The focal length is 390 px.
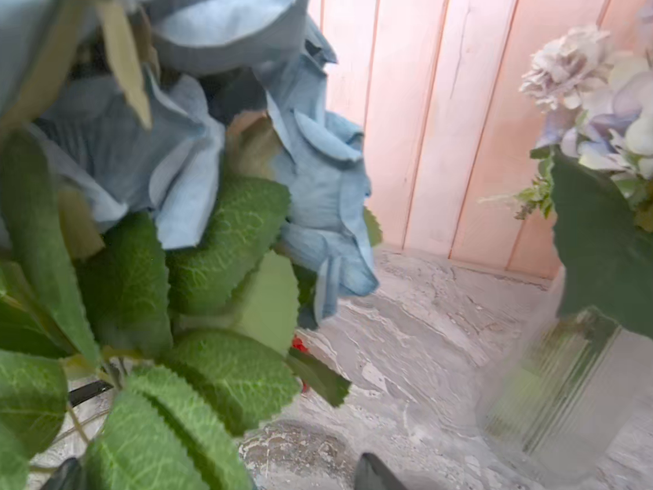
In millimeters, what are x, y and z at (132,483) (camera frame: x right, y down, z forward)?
(-39, 47, 72)

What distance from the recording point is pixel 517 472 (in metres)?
0.394

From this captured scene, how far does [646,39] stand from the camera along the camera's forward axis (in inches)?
10.19

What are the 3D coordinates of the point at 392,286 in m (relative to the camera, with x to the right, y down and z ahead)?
(0.081, 0.053, 0.572)

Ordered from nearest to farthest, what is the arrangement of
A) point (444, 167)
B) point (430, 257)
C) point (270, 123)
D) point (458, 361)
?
point (270, 123)
point (458, 361)
point (444, 167)
point (430, 257)

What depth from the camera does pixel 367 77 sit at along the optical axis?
0.560m

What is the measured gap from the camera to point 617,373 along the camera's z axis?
332mm

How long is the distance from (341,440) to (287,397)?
33.4 cm

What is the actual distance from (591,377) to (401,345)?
184 mm

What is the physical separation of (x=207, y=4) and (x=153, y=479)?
0.309ft

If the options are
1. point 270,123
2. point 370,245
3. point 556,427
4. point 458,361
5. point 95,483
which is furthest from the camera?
point 458,361

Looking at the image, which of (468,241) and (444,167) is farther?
(468,241)

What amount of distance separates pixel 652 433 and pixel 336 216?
17.69 inches

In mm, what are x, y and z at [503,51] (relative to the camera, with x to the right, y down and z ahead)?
(186, -203, 513)

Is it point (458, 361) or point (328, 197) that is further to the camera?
point (458, 361)

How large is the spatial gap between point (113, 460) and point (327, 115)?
10.6 cm

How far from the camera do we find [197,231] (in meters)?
0.087

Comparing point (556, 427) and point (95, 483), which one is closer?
point (95, 483)

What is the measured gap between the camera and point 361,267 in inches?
5.28

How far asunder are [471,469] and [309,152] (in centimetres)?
36.9

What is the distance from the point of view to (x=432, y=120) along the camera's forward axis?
1.859 ft

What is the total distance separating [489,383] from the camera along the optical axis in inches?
18.26

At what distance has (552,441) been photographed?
369 mm
